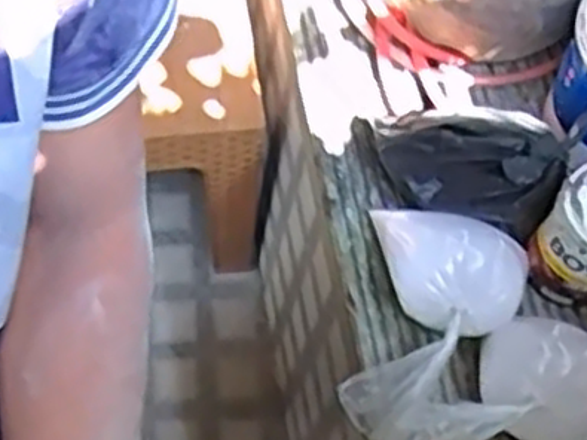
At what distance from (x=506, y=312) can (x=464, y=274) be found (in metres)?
0.066

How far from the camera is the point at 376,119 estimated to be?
1135 millimetres

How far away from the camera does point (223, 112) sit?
1226mm

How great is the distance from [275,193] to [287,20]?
0.968ft

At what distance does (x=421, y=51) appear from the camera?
1180 millimetres

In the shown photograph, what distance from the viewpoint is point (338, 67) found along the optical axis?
1.180 metres

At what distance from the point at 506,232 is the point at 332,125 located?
23.9cm

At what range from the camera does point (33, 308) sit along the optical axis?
0.440 metres

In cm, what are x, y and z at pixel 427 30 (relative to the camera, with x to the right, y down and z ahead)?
(15.7, -22.3, 115.1)

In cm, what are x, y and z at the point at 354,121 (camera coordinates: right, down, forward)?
(7.2, -11.8, 115.6)

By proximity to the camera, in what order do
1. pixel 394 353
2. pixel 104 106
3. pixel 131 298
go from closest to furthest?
pixel 104 106 → pixel 131 298 → pixel 394 353

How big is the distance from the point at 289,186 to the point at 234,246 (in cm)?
29.4

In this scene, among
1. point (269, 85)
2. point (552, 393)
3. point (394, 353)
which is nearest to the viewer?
point (552, 393)

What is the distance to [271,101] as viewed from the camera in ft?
4.307

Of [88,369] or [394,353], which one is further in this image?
[394,353]

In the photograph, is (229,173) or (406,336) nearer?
(406,336)

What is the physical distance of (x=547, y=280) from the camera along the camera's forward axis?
3.524ft

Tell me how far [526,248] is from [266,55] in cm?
46.6

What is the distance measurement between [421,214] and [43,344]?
676 mm

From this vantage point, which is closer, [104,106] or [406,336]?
[104,106]

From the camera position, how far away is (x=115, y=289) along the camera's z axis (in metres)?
0.439

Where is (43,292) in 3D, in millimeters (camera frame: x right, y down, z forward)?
(-115, 33, 439)

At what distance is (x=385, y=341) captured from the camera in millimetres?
1061
